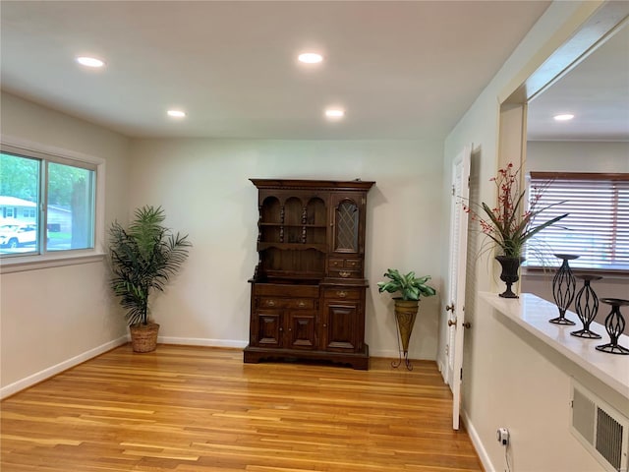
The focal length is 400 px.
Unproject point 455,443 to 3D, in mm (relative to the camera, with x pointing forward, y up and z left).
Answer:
(2895, -1486, -1008)

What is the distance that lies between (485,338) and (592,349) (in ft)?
4.55

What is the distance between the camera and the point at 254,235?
495 centimetres

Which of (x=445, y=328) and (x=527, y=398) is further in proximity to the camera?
(x=445, y=328)

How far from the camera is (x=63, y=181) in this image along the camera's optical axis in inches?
163

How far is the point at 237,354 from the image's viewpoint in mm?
4781

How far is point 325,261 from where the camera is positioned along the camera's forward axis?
465 cm

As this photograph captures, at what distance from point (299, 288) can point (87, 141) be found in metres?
2.77

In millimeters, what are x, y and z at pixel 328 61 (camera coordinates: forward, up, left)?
(2500, 1077, -88)

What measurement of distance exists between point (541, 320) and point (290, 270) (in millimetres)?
3347

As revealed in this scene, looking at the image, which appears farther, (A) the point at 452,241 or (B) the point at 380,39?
(A) the point at 452,241

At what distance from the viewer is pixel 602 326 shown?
1720 mm

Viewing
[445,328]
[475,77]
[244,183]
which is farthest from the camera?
[244,183]

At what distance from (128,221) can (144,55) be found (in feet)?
10.0

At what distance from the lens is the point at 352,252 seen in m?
4.61

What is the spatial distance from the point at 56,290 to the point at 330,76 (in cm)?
331

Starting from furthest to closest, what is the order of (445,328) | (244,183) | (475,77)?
(244,183) → (445,328) → (475,77)

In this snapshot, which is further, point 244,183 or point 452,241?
point 244,183

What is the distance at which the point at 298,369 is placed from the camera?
4316mm

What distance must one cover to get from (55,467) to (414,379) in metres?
3.09

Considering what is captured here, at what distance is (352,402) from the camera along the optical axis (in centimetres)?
352

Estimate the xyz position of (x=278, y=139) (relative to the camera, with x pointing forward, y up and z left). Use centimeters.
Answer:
(487, 116, 43)

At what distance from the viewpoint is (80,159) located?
425 centimetres
